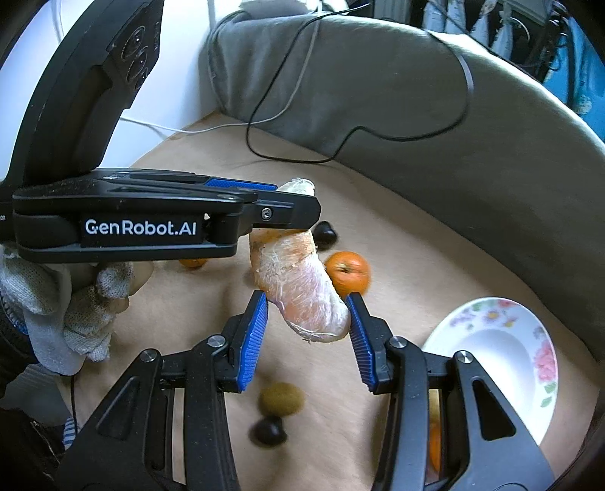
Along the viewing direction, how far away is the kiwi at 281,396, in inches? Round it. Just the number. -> 5
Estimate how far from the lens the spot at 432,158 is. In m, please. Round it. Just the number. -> 0.20
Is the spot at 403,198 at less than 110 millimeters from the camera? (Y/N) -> N
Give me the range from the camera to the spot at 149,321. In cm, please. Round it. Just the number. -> 17
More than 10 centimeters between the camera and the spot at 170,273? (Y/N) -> Y
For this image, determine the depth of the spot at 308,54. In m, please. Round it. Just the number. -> 0.21
